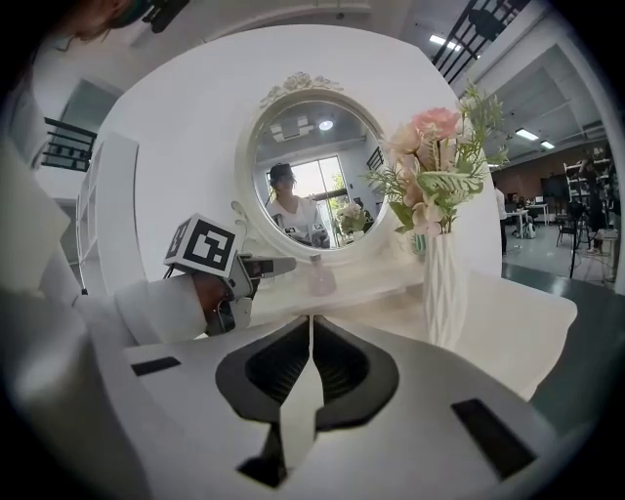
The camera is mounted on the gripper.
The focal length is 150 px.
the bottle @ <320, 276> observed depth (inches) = 15
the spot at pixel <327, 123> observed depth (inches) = 17
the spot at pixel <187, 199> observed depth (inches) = 18
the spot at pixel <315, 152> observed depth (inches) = 17
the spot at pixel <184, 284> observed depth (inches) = 6
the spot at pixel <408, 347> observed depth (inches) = 2
